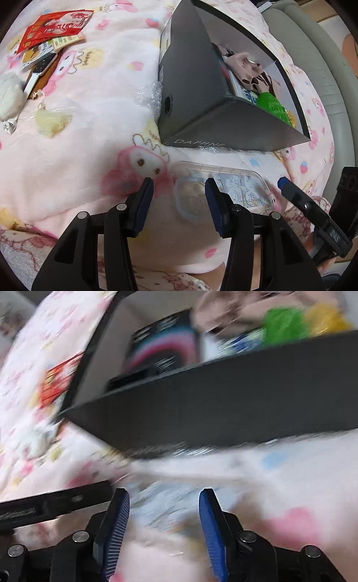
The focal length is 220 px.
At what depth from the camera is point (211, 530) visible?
3.59 inches

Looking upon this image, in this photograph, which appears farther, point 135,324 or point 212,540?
point 135,324

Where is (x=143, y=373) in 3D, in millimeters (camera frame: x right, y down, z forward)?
(-38, -68, 237)

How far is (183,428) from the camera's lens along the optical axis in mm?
188

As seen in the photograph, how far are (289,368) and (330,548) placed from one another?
10.9cm

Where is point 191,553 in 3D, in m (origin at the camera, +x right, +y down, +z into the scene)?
(0.010, 0.080, 0.139)

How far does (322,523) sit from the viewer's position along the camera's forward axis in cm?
10.8

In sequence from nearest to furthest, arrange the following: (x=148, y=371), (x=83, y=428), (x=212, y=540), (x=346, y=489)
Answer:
(x=212, y=540), (x=346, y=489), (x=83, y=428), (x=148, y=371)

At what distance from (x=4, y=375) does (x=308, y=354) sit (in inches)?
46.50

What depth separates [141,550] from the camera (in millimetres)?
160

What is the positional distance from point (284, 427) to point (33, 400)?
21.11 inches

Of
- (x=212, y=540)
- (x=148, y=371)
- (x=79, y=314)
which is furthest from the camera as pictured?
(x=79, y=314)

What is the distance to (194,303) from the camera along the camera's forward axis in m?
0.30

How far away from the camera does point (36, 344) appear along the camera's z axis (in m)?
0.69

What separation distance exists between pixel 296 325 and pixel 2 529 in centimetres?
23.8

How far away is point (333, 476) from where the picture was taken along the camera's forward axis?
5.09 inches

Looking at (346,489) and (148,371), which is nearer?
(346,489)

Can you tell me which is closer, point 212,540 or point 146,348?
point 212,540

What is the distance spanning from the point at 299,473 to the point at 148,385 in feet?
0.41

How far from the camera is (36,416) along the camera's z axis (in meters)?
0.43

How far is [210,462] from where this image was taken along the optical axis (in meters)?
0.20

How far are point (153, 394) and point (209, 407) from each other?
0.133 feet

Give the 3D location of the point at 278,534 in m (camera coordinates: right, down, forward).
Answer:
(0.060, 0.058, 0.115)
